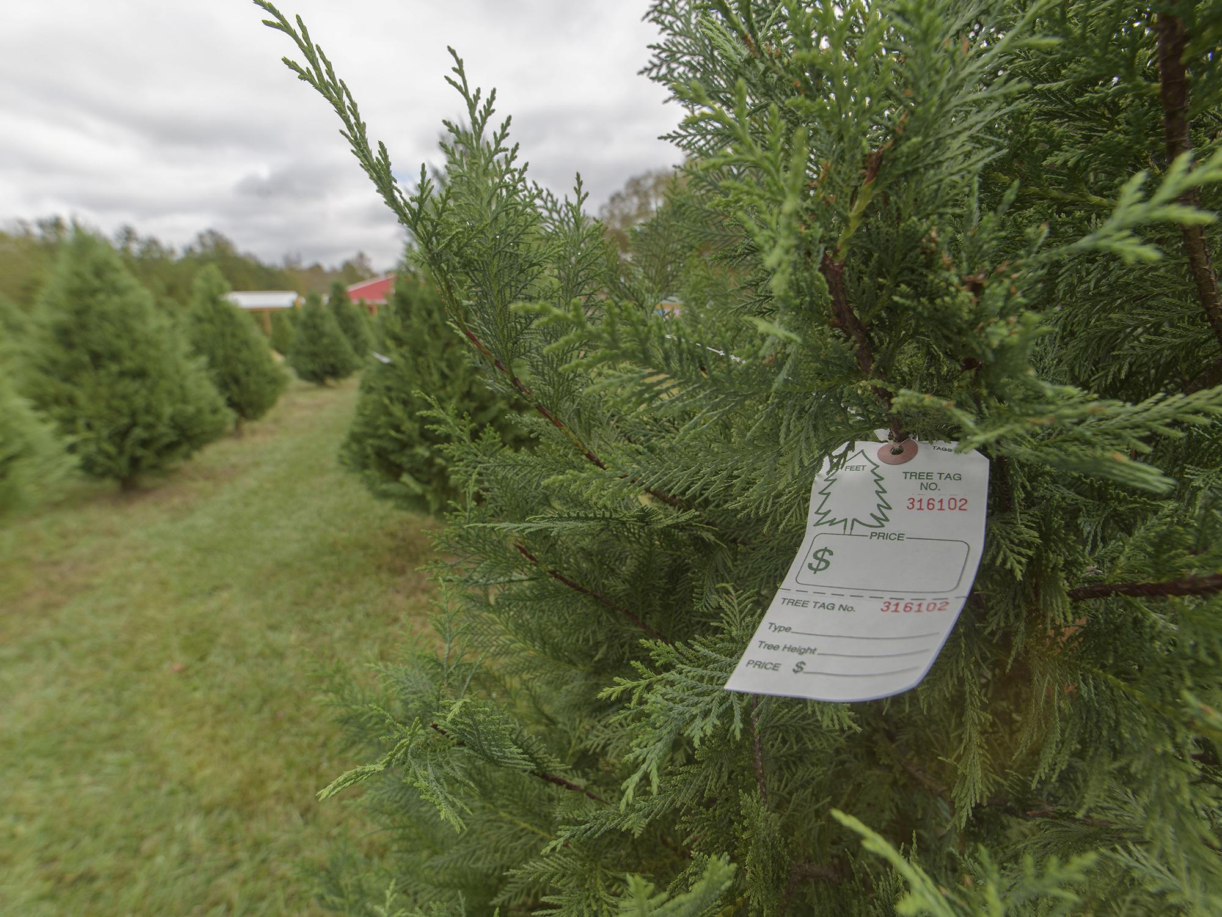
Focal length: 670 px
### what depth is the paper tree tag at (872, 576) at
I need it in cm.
Approximately 25.4 cm

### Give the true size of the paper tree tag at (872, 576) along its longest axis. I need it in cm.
Approximately 11.0 cm

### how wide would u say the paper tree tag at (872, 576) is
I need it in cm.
Approximately 6.5 cm

